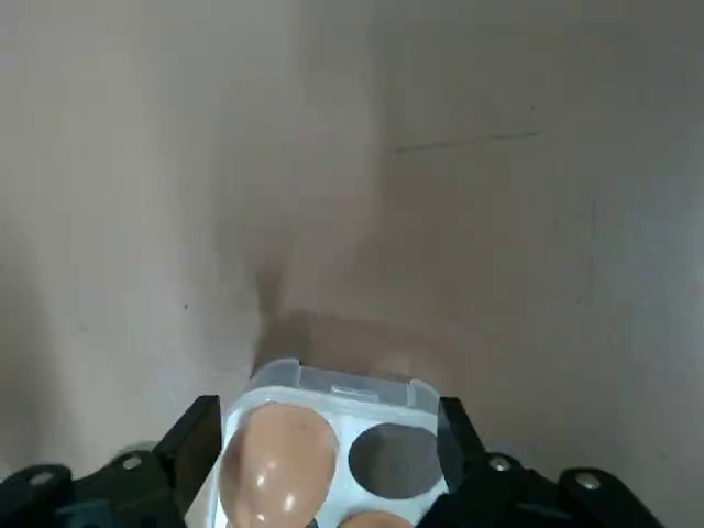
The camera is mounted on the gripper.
In camera coordinates, the egg holder at pixel 340,384 has a depth of 7.3 in.
In this image, the depth of the surface at 320,482 is roughly 6.2 in.
Of the surface at 400,296 and the surface at 51,476, nearest the camera position is the surface at 51,476.
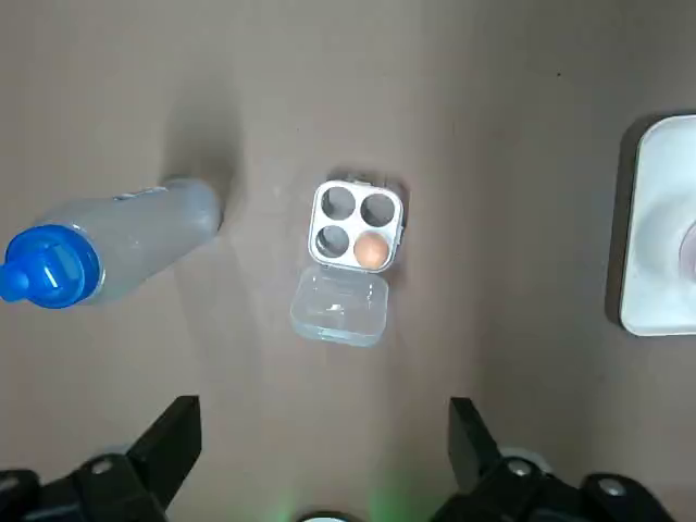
In camera coordinates, the egg carton at pixel 357,223 has a depth of 19.7 in.
In this image, the depth of the surface at 634,456 is roughly 23.6 in.
Of the surface at 132,406 and the surface at 266,151, nearest the camera position is the surface at 266,151.
